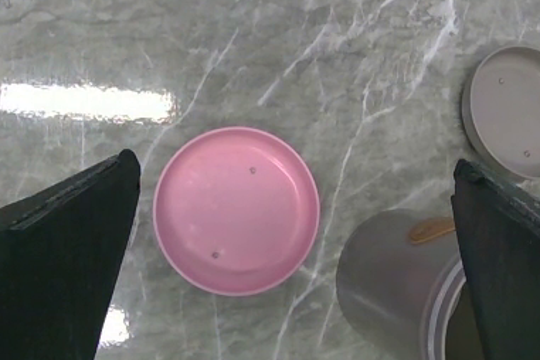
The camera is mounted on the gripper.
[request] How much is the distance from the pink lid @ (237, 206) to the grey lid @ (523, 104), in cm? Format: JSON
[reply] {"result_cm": 25.4}
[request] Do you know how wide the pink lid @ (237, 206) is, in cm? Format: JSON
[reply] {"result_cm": 11.2}
